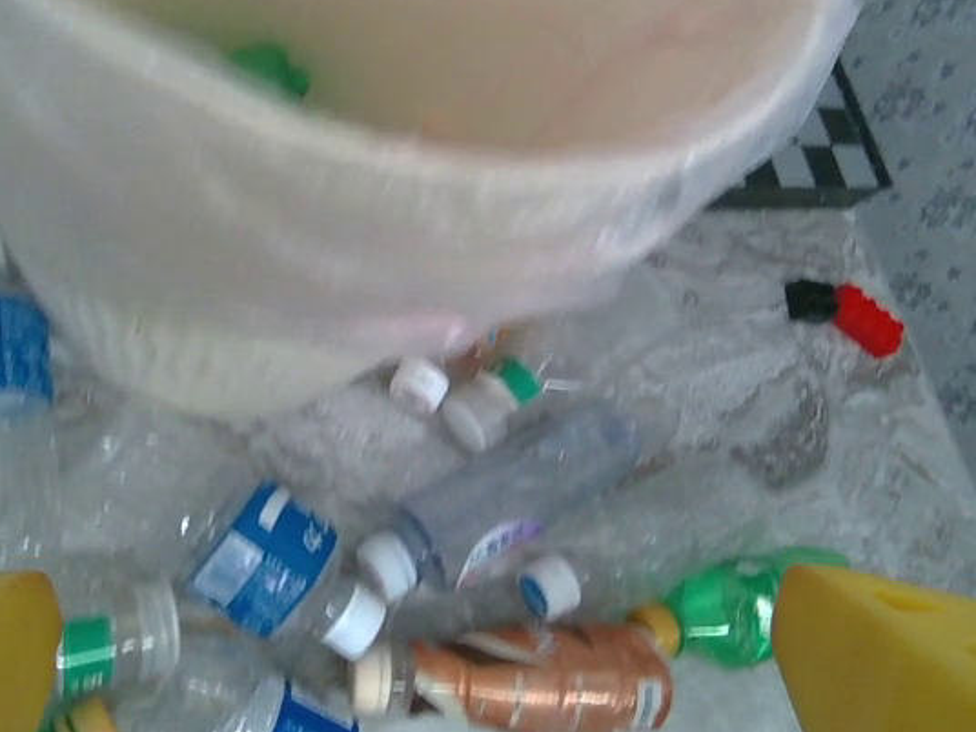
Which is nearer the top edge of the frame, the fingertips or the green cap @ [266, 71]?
The green cap @ [266, 71]
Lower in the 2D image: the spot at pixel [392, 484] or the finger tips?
The finger tips
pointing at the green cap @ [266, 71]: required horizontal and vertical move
Left by 0.085 m, up by 0.034 m
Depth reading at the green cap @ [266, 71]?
Approx. 0.417 m
